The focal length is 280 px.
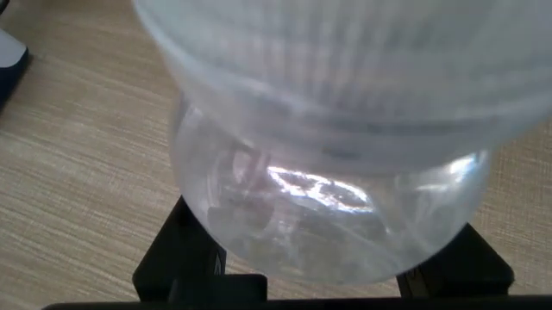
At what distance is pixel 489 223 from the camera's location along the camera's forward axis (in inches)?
7.39

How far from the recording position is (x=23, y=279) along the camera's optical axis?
19.4cm

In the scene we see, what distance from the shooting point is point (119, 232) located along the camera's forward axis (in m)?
0.20

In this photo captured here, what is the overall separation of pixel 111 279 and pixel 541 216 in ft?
0.96

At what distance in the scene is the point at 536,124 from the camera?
204 millimetres

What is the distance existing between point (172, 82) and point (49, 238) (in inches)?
5.89

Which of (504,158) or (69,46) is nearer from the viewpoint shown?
(504,158)

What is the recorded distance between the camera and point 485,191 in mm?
195

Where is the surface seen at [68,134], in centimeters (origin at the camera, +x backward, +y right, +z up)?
(-23.2, -17.2, 1.7)

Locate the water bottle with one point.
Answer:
(328,172)

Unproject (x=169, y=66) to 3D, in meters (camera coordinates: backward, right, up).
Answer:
(-0.247, -0.093, 0.078)

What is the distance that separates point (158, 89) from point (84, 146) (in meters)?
0.07

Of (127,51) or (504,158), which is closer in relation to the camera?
(504,158)

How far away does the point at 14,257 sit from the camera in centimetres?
20.0

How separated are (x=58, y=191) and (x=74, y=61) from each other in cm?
12.5

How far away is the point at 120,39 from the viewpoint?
10.45 inches

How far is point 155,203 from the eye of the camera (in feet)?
0.68

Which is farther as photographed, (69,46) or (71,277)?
(69,46)
